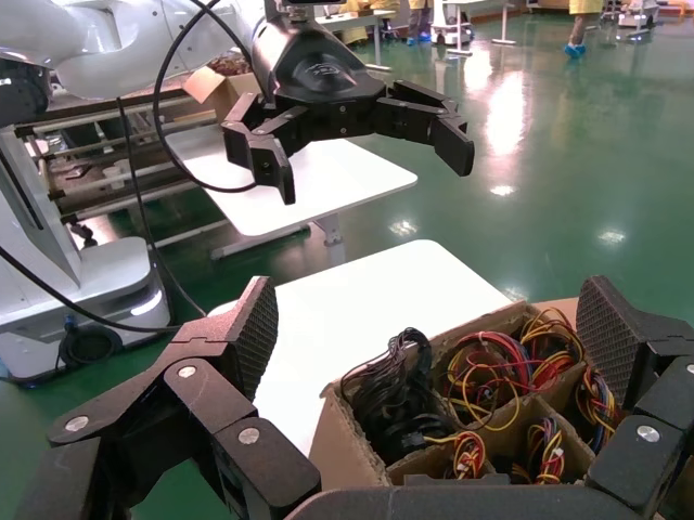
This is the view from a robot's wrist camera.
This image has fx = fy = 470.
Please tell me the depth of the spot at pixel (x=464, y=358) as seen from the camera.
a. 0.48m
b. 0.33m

a

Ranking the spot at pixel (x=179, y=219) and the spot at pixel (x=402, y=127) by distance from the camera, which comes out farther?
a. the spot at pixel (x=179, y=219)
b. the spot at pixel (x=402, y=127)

a

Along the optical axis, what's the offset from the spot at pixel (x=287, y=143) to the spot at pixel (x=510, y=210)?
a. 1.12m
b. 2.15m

b

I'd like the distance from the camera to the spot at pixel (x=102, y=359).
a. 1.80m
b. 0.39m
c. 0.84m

a

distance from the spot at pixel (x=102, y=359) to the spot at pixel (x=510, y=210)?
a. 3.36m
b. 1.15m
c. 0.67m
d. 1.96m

d

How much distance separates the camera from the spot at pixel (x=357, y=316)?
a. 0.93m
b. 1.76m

a

